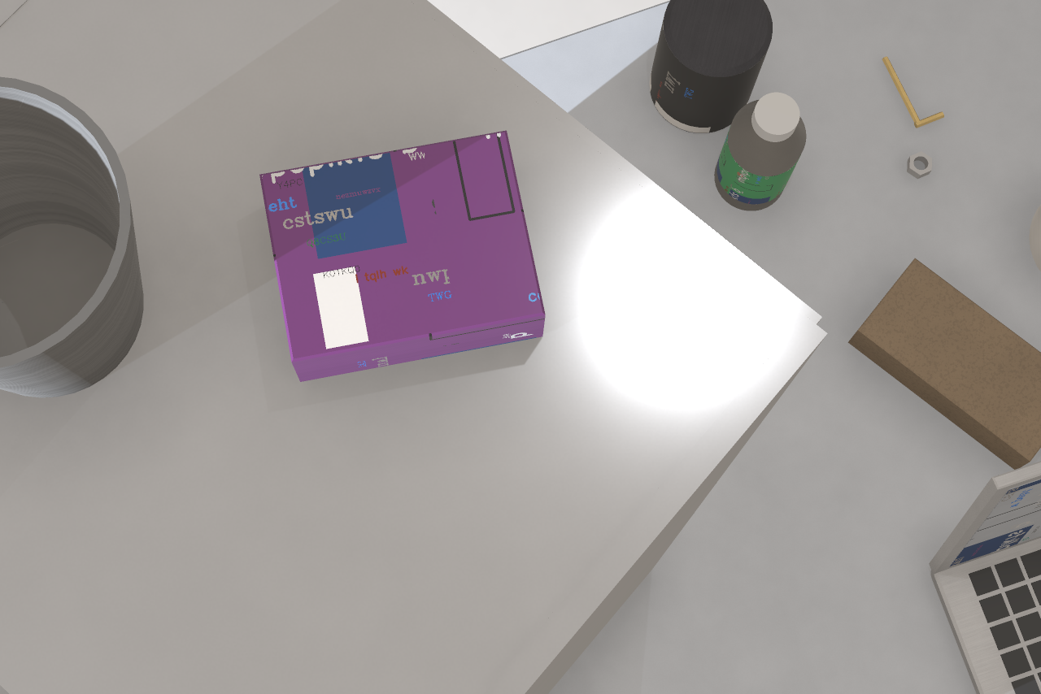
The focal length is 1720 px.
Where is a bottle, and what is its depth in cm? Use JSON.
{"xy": [760, 152], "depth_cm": 114.9}
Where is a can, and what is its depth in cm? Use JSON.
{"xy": [708, 61], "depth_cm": 115.0}
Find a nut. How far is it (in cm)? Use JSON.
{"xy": [924, 160], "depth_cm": 124.8}
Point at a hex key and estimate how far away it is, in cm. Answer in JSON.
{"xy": [907, 100], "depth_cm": 126.0}
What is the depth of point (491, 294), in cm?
54.5
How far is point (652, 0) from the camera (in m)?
2.183
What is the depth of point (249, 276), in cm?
57.4
